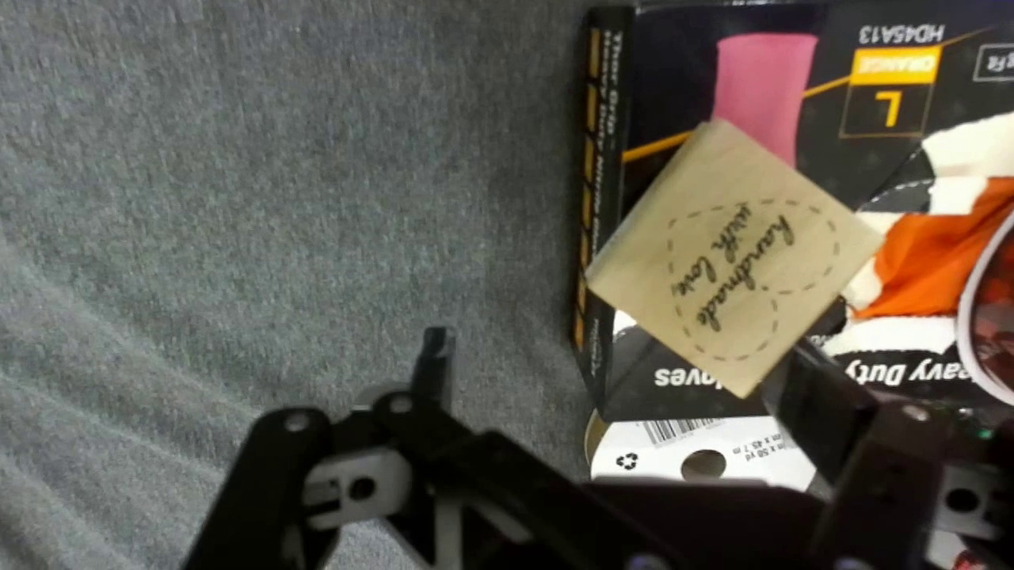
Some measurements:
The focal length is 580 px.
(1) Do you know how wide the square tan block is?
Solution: 5.6 centimetres.
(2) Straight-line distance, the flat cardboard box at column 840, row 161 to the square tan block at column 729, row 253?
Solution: 4.3 centimetres.
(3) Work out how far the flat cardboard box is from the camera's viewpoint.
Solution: 16.2 centimetres.
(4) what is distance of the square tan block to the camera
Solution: 15.4 centimetres.
